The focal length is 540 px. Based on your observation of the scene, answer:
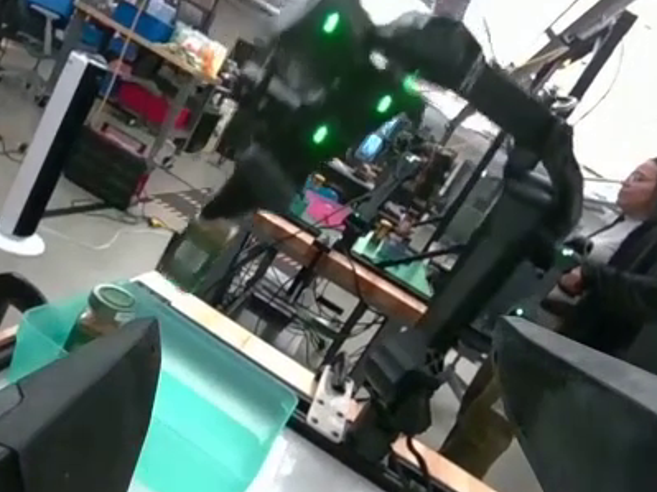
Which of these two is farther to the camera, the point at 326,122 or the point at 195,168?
the point at 195,168

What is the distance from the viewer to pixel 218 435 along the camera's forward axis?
0.56 metres

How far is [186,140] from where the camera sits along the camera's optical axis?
5.01 meters

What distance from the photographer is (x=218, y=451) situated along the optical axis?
543 millimetres

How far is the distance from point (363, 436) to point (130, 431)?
0.61 m

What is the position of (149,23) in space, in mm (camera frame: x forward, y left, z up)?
(4218, 1461, 1803)

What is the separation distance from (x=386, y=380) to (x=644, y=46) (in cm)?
386.5

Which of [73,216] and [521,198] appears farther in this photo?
[73,216]

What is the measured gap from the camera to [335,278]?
1.66 m

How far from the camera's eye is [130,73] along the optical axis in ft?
14.46

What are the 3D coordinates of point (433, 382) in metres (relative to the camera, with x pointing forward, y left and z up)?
(0.631, -0.121, -0.159)

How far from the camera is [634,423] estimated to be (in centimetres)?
7.3

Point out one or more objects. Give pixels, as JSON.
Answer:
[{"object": "person", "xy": [643, 264]}]

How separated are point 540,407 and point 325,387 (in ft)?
2.27

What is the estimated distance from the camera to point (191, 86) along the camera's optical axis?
4.34 metres

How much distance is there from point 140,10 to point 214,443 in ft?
14.33

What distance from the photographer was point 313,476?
0.59 metres

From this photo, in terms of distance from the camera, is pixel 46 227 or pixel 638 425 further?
pixel 46 227
